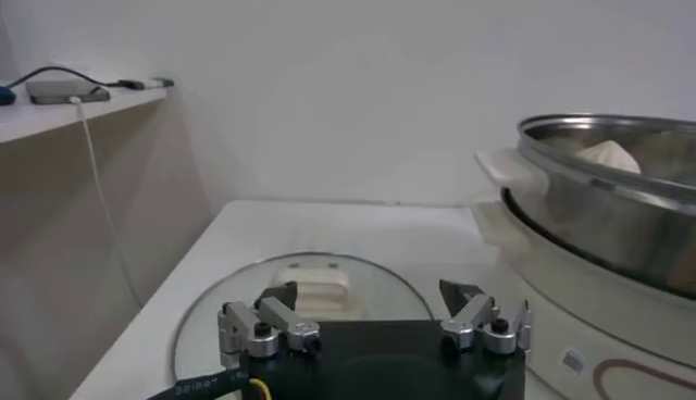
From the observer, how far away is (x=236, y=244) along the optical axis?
1.812 feet

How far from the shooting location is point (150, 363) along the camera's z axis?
349 millimetres

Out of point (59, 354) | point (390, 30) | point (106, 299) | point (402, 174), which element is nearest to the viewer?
point (390, 30)

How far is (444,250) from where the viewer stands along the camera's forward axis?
1.820ft

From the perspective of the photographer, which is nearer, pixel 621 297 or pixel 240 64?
pixel 621 297

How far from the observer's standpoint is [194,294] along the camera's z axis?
17.53 inches

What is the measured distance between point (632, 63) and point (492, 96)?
228 millimetres

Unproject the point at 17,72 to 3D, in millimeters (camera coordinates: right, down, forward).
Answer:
(-592, -233, 629)

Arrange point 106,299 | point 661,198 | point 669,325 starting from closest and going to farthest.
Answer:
point 661,198, point 669,325, point 106,299

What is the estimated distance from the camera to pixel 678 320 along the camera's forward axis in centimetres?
24.3

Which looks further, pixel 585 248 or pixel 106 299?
pixel 106 299

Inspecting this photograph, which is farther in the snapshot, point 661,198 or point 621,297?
point 621,297

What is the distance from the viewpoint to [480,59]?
0.593 meters

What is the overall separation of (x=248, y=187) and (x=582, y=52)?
2.072ft

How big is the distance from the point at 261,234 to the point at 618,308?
471mm

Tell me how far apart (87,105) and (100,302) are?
574 millimetres

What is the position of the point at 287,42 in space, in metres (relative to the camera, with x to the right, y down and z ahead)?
(-0.107, -0.268, 0.595)

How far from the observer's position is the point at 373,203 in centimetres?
70.0

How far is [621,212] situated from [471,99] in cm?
41.7

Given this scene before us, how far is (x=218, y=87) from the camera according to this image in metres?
0.628

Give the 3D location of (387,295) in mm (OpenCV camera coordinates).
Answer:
(45, 115, 448)

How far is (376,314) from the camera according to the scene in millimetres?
419

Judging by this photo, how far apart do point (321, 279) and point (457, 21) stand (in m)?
0.468
